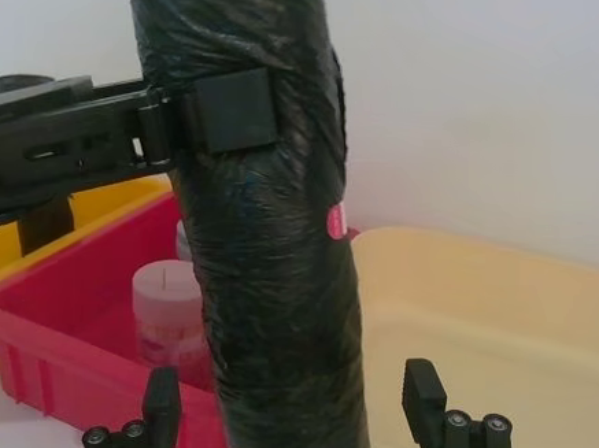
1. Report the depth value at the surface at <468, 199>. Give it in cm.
Around 46.3 cm.
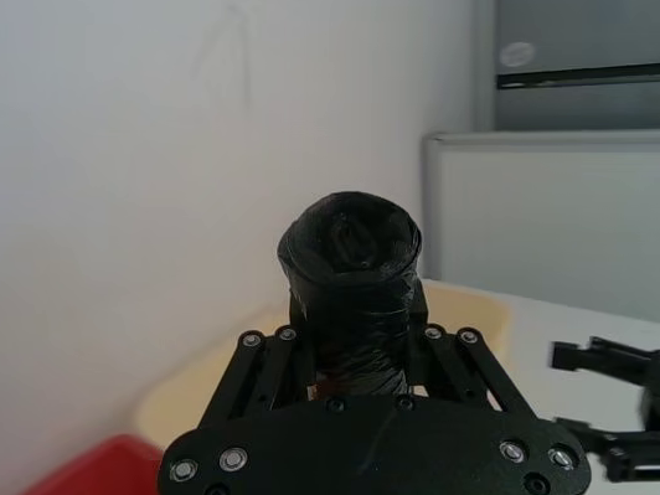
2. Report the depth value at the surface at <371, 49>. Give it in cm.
Around 69.2 cm.
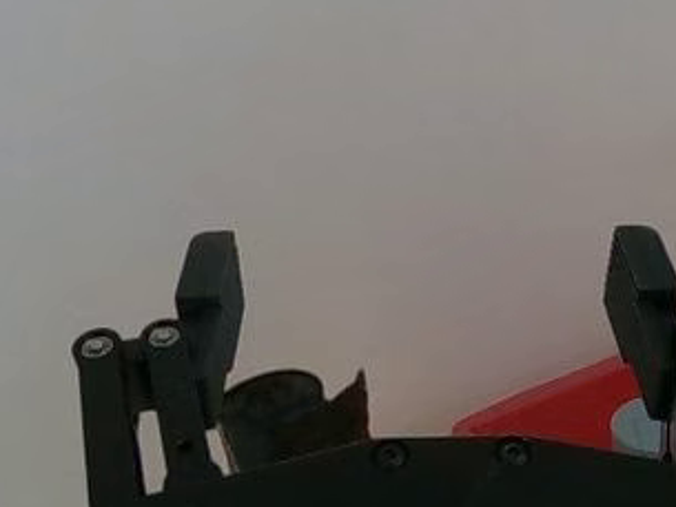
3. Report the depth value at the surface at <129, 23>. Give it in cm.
Around 41.6 cm.
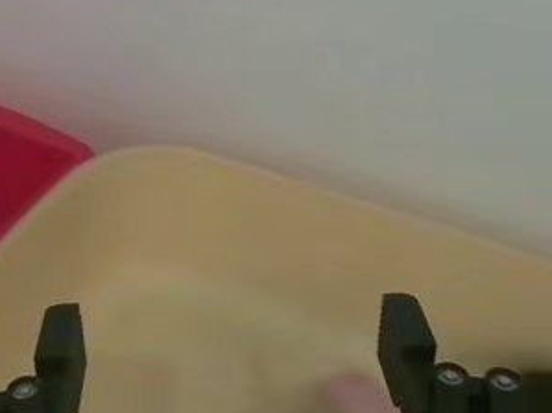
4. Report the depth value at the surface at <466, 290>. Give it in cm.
Around 32.4 cm.
